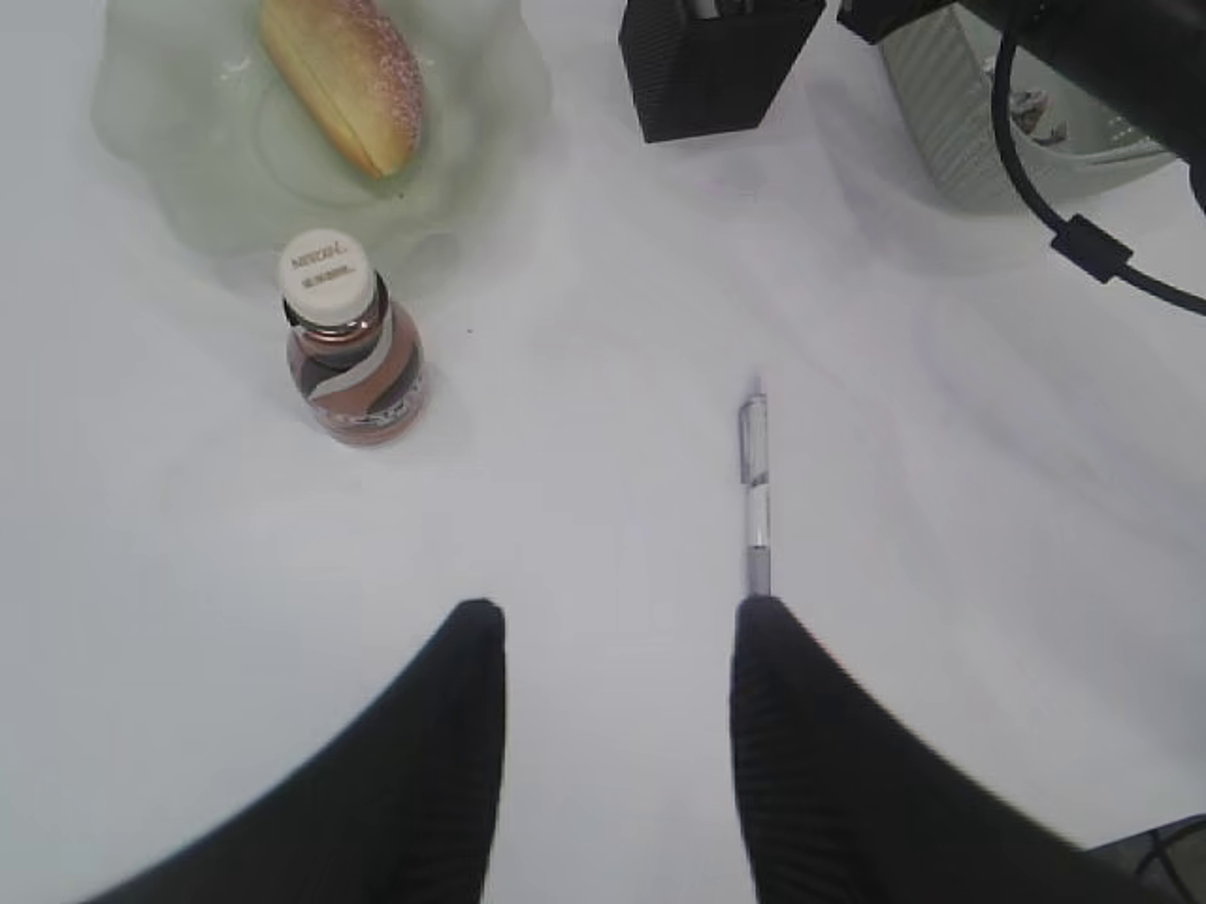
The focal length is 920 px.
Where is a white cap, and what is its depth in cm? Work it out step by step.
Position in the image: (325, 274)
Endpoints: (305, 232), (346, 323)
Size in the image = √((346 − 305)² + (323 − 232)²) = 100 px
Actual size ≈ 3.4 cm
Depth = focal length × actual size ÷ size in the image = 920 × 3.4 ÷ 100 = 31.3 cm
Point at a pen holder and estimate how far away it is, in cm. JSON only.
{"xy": [705, 76], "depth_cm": 48.5}
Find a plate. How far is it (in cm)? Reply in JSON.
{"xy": [195, 104], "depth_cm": 48.8}
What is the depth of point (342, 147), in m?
0.474
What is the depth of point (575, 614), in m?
0.470
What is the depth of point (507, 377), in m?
0.496
